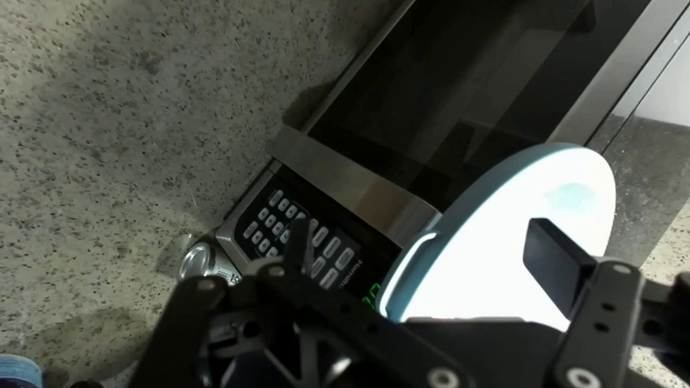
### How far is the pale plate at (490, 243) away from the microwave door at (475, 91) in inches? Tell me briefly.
Around 6.0 in, point to point.

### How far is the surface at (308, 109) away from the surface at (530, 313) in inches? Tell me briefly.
Around 11.9 in, point to point.

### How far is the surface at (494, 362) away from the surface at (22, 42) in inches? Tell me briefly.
Around 14.2 in, point to point.

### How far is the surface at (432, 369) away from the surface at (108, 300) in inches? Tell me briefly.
Around 16.4 in, point to point.

